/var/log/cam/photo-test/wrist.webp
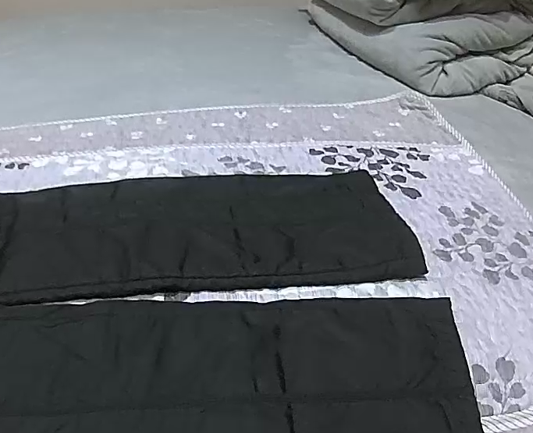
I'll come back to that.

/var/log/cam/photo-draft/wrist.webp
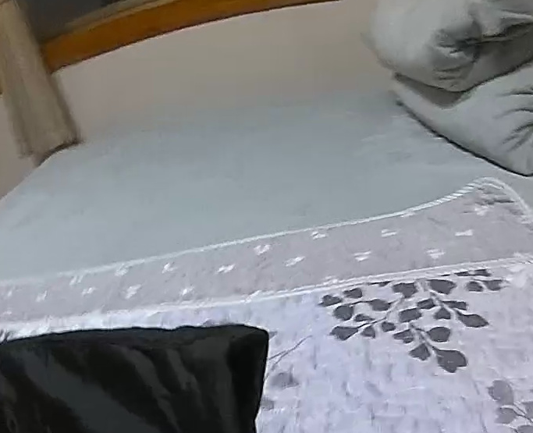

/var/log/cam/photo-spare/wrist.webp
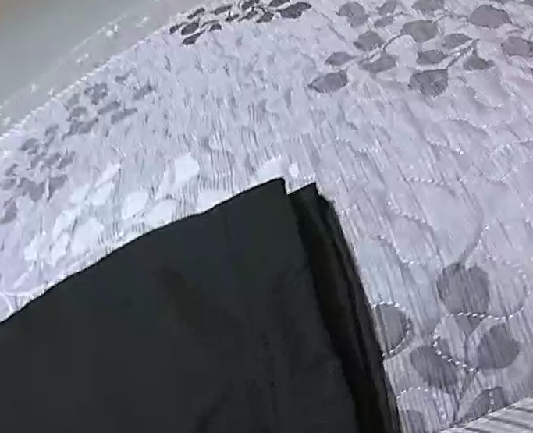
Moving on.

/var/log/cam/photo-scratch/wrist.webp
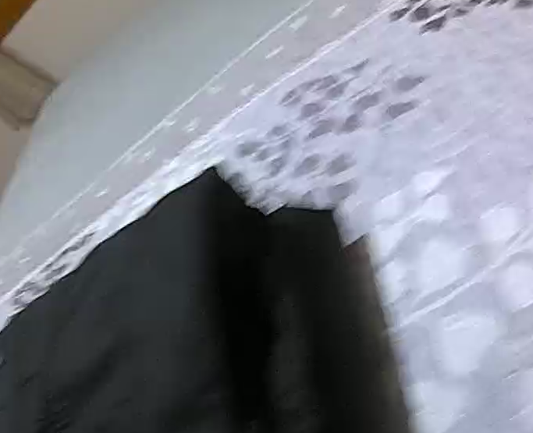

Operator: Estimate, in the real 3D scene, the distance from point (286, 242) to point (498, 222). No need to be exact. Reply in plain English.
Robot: ~97 millimeters
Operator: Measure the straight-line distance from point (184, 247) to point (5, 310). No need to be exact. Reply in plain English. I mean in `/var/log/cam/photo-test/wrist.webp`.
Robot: My estimate is 120 millimeters.
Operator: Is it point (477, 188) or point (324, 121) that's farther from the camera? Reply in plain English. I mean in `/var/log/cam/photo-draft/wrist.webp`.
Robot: Farther: point (324, 121)
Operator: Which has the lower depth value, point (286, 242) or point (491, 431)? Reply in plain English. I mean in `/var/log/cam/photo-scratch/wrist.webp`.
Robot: That's point (491, 431).
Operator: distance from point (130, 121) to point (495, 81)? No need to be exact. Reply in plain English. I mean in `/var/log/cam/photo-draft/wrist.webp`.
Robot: The distance is about 1570 millimeters.
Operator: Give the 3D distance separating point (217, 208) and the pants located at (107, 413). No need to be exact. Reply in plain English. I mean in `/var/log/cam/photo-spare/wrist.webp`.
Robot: It comes to 102 millimeters.
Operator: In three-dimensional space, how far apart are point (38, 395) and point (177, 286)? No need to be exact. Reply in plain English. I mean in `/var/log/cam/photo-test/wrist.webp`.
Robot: About 105 millimeters apart.
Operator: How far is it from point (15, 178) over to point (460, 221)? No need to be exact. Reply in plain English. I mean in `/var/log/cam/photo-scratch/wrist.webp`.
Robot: approx 1225 millimeters
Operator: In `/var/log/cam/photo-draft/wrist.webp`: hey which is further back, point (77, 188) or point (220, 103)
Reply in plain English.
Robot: Point (220, 103) is further away.
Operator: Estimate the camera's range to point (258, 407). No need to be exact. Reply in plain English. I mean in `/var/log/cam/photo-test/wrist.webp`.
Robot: That's 212 millimeters.
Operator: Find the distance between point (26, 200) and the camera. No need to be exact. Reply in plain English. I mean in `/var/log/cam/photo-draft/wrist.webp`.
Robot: Around 1168 millimeters.
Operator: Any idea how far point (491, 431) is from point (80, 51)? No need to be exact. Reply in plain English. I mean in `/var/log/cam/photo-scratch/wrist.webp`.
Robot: 2035 millimeters or so.
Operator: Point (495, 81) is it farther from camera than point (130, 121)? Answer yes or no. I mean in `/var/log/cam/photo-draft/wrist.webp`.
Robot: no
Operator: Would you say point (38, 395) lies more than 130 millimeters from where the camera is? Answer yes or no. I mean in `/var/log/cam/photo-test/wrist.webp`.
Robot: yes
